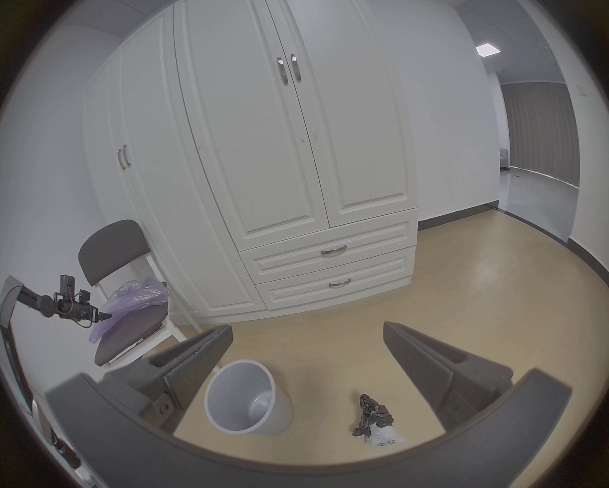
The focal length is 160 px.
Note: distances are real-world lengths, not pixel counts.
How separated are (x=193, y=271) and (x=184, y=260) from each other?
0.069 metres

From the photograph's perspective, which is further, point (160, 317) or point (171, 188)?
point (171, 188)

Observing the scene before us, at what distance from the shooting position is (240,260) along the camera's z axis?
2.284 ft

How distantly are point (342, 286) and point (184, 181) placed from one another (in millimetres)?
833

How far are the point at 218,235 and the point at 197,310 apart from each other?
56.2 cm

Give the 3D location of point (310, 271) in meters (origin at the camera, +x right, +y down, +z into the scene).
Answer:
(0.028, 0.121, 0.734)

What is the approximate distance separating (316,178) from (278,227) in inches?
9.17

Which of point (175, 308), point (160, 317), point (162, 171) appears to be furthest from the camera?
point (175, 308)

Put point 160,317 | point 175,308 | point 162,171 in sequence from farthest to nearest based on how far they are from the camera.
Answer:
point 175,308
point 162,171
point 160,317

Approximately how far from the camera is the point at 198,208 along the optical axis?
58.5 centimetres

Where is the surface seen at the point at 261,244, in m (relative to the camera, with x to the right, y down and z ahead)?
(-0.174, -0.001, 0.666)

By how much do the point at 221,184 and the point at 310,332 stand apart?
0.754 m

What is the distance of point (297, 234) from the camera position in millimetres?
653

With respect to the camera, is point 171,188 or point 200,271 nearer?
point 171,188

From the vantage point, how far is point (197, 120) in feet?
1.437

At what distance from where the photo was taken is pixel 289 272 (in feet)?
2.406

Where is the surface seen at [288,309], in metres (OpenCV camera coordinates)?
(-0.084, 0.349, 0.849)

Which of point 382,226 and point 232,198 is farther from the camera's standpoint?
point 382,226

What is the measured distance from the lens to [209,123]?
45.0 cm

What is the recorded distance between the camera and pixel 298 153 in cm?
52.2

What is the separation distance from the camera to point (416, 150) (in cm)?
97.9

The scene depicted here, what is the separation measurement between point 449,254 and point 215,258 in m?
1.416

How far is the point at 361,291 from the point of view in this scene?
2.649 ft
